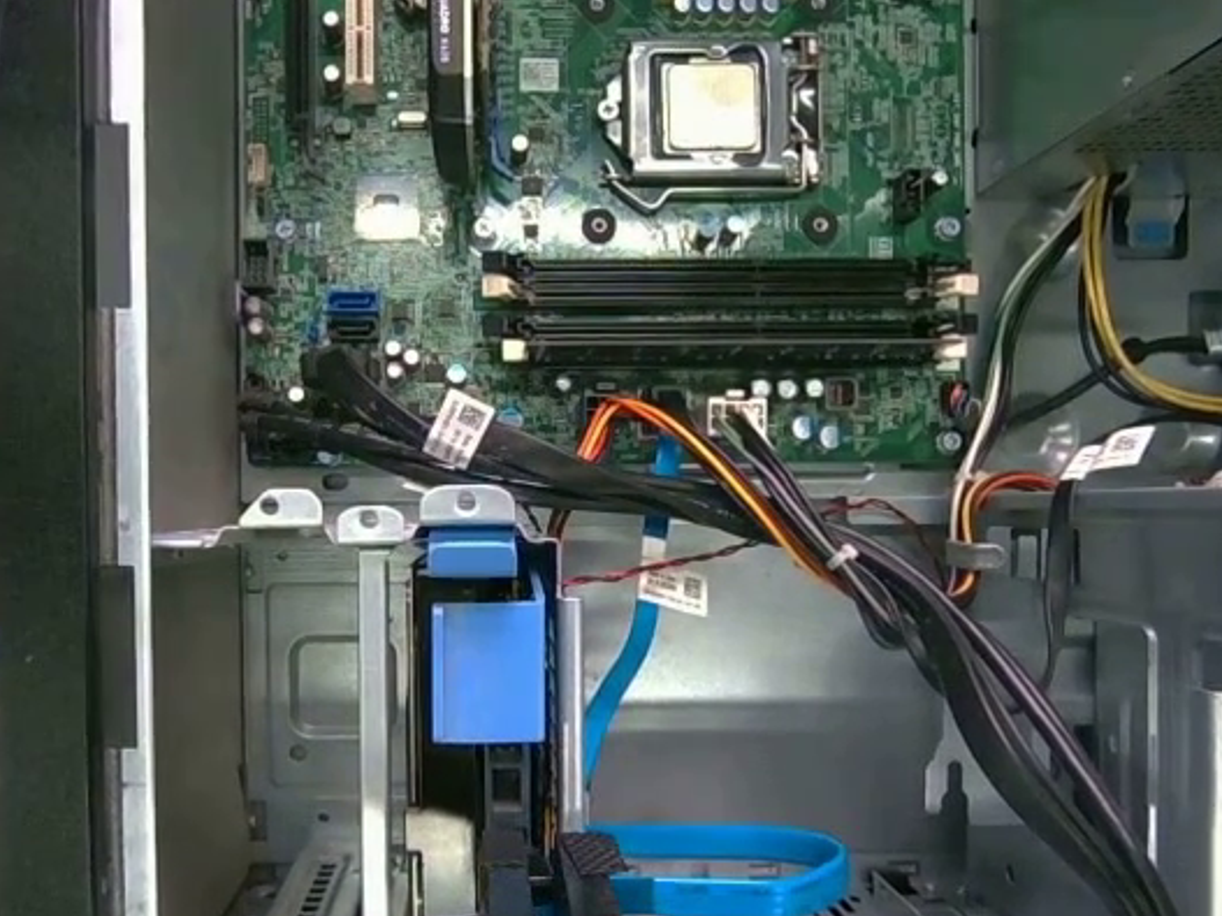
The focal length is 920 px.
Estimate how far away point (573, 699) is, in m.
0.182
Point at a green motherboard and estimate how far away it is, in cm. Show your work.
Position in the image: (353, 207)
Edges: (244, 209), (963, 209)
Apparent size = 963 - 244 = 719 px
Physical size: about 24.5 cm
Depth = focal length * physical size / apparent size = 920 * 24.5 / 719 = 31.3 cm
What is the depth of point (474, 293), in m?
0.310
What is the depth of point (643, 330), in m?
0.303
